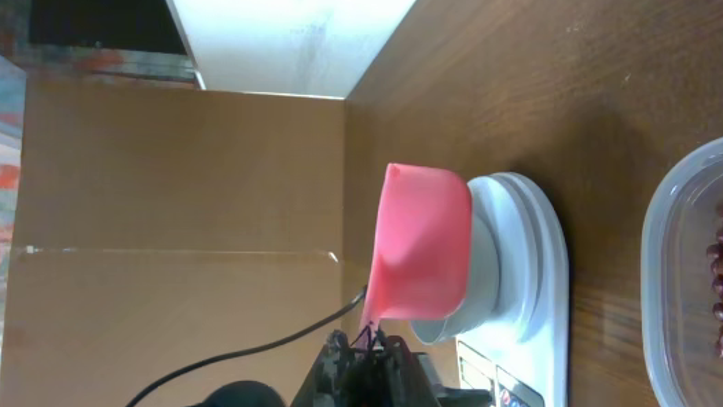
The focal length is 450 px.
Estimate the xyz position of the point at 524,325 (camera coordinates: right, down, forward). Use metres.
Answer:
(0.119, 0.089, 0.323)

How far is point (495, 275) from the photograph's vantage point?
0.34 meters

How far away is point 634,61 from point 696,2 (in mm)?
44

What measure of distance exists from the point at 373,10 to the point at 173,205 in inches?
27.03

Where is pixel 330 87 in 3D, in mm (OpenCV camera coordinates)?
(-75, -287, 1100)

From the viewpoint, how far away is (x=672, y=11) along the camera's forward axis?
0.796 feet

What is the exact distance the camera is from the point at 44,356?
1.01 meters

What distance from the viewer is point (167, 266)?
107.8 centimetres

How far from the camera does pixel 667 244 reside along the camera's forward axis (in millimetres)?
166

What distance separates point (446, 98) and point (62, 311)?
989mm

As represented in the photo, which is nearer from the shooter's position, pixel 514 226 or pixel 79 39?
pixel 514 226

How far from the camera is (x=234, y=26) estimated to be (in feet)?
2.60

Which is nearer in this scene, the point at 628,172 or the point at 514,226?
the point at 628,172

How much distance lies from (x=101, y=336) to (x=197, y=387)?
247 mm

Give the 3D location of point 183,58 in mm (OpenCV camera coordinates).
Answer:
(-455, -371, 1144)

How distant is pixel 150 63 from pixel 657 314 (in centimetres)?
122.8

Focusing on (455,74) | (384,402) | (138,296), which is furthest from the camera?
(138,296)

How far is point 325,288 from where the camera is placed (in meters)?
1.16

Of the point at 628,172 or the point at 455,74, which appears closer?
the point at 628,172

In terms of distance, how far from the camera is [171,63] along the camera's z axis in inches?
44.63

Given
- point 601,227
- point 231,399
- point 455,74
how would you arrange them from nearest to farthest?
point 231,399, point 601,227, point 455,74

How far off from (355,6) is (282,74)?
14.59 inches

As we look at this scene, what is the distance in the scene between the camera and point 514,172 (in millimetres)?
394
